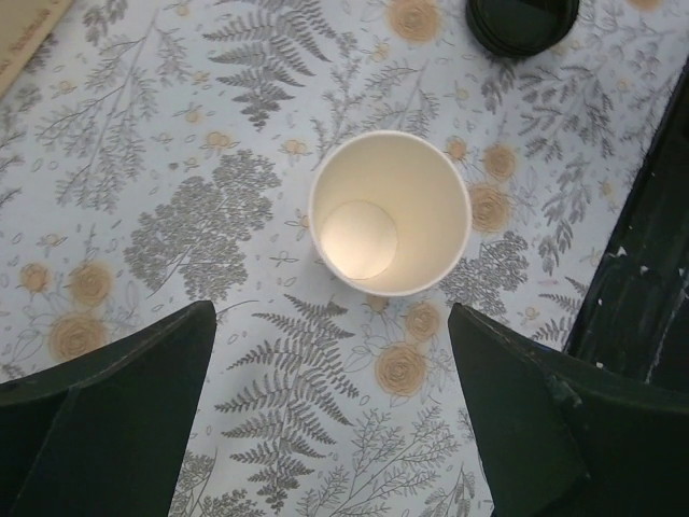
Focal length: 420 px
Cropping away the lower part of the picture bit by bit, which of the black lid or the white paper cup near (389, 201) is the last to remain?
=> the black lid
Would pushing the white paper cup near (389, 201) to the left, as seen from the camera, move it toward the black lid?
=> no
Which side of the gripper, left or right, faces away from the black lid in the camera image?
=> left
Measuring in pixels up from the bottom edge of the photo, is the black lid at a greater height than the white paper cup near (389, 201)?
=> yes
